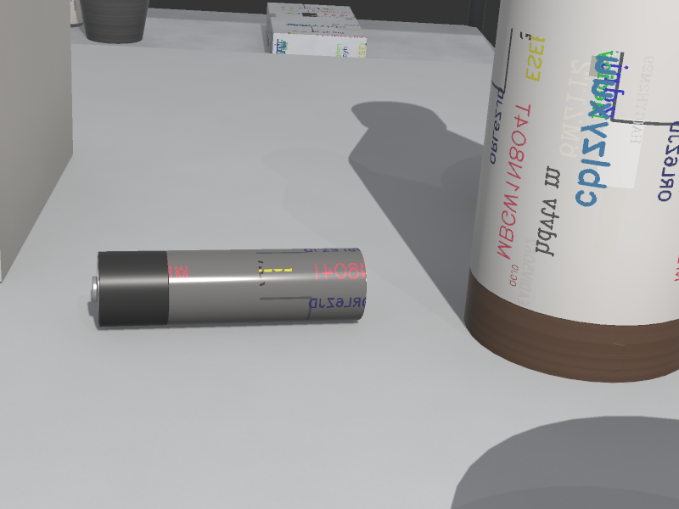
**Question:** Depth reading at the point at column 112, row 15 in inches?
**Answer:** 48.5

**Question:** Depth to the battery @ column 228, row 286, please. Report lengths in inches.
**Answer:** 11.1

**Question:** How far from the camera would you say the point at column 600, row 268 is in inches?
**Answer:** 10.5

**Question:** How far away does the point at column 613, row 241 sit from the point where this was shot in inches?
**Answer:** 10.3

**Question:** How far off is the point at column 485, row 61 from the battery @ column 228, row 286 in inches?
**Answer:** 41.3

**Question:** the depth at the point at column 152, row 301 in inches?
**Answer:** 11.0

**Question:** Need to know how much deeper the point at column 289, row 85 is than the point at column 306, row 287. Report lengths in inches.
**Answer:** 9.4

